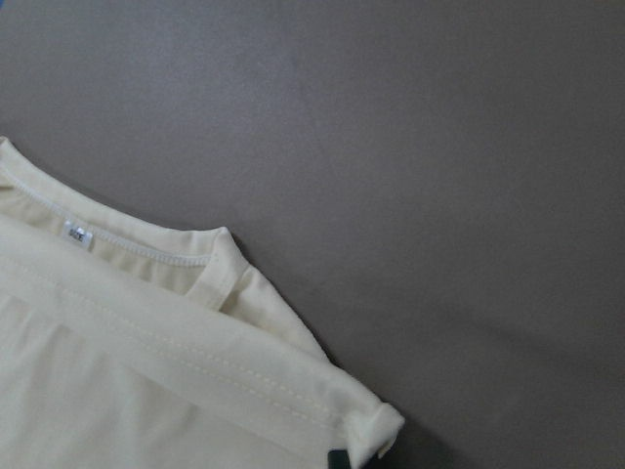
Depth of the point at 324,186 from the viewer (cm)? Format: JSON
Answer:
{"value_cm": 19.4}
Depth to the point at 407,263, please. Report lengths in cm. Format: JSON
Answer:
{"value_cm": 17.9}
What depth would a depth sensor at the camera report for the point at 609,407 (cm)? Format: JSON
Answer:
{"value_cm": 15.2}
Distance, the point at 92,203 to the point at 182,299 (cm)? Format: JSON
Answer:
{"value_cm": 7.7}
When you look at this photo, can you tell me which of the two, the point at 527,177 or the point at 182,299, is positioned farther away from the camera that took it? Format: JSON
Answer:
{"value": "point at 182,299"}
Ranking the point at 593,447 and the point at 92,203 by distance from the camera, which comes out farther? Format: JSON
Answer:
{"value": "point at 92,203"}
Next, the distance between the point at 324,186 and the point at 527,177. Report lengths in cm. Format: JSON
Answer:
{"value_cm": 8.0}
